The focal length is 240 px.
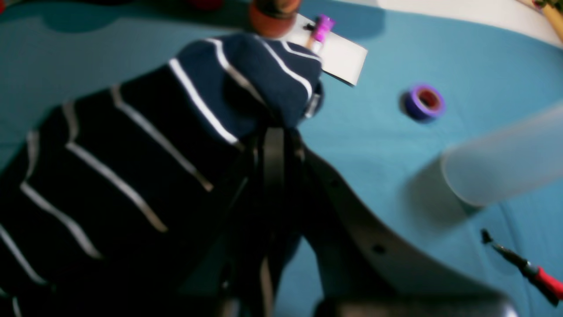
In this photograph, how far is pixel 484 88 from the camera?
39.8 centimetres

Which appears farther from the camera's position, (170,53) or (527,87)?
(527,87)

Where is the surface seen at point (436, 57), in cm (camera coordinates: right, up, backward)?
(25.5, 16.8, -39.7)

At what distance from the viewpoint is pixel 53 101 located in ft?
0.700

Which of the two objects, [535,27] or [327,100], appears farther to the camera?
[535,27]

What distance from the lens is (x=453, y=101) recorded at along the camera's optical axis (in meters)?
0.360

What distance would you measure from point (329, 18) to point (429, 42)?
0.197 metres

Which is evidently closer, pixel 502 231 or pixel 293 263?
pixel 293 263

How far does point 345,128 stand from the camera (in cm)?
28.5

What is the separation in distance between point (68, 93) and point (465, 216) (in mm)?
432

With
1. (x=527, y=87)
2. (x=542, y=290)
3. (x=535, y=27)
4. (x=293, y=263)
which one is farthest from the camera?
(x=535, y=27)

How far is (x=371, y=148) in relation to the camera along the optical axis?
0.283 metres

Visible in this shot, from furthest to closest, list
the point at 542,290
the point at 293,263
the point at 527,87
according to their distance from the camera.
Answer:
the point at 527,87 > the point at 542,290 > the point at 293,263

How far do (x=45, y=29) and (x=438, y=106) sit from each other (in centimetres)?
46.3

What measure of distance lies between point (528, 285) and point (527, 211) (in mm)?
98

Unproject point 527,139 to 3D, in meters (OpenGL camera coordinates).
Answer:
(0.232, 0.018, -0.224)

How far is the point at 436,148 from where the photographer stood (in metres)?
0.311

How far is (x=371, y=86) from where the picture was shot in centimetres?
32.7

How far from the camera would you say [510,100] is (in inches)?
15.93

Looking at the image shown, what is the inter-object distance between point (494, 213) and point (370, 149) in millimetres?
174

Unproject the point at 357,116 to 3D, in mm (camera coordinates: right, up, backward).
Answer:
(93, 53, -298)

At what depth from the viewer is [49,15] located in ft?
0.812

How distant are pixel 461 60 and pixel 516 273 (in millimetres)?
337
